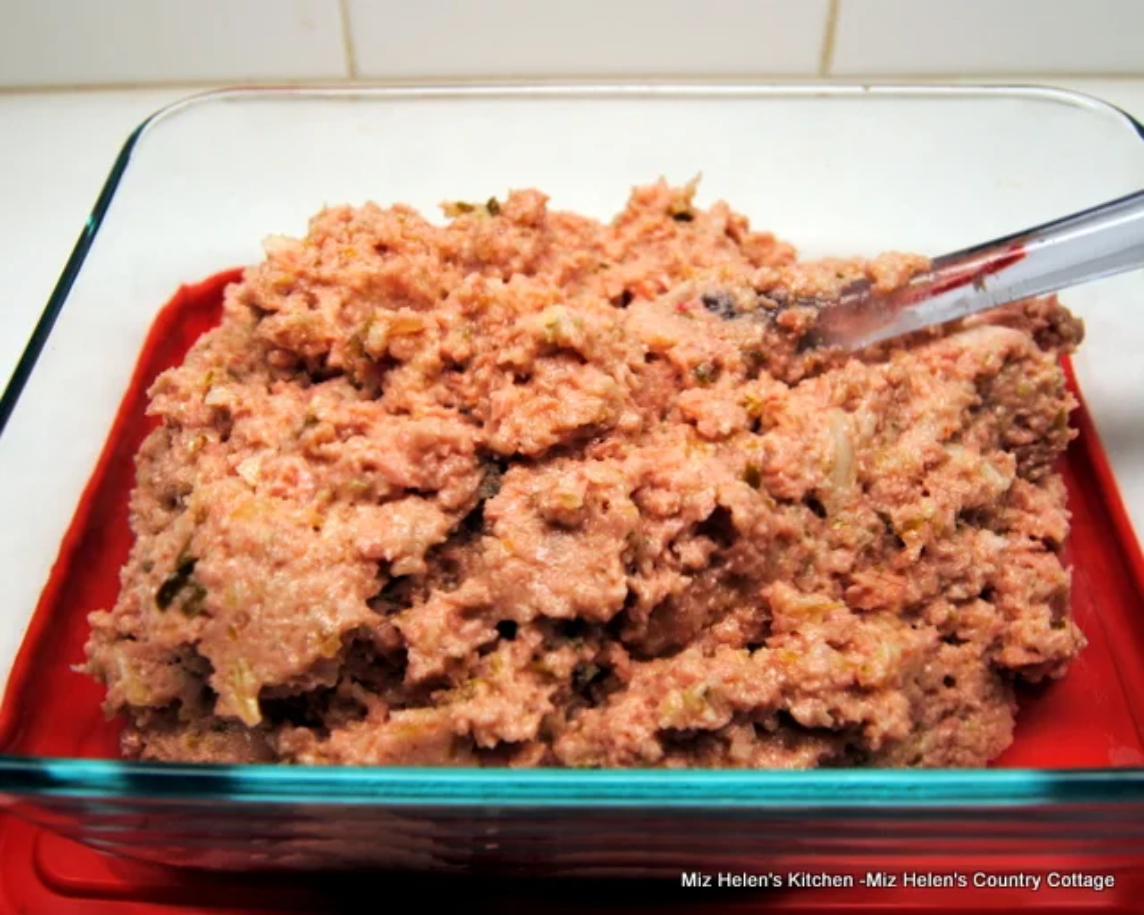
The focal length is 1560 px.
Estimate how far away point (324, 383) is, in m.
0.349
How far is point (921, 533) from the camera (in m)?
0.332
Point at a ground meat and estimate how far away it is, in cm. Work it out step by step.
Position in the image: (587, 504)
Opposite edges: (136, 512), (1059, 504)
Size in the image = sqrt((1059 - 136)^2 + (512 - 504)^2) = 923 px
Actual size: about 19.5 cm
Depth = focal length * actual size / size in the image = 1560 * 19.5 / 923 = 33.0 cm
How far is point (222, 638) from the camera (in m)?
0.306
